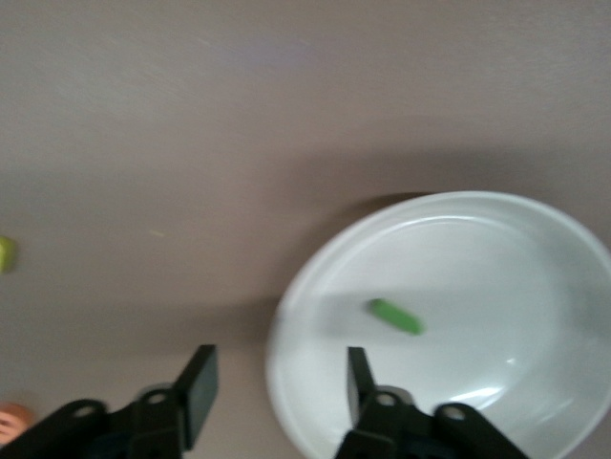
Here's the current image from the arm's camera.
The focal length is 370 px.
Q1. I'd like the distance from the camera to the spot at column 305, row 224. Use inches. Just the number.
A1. 8.2

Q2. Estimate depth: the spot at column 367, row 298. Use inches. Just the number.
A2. 8.5

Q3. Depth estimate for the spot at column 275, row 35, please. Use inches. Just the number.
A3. 7.2

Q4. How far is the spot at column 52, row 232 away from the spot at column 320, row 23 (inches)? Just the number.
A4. 7.3

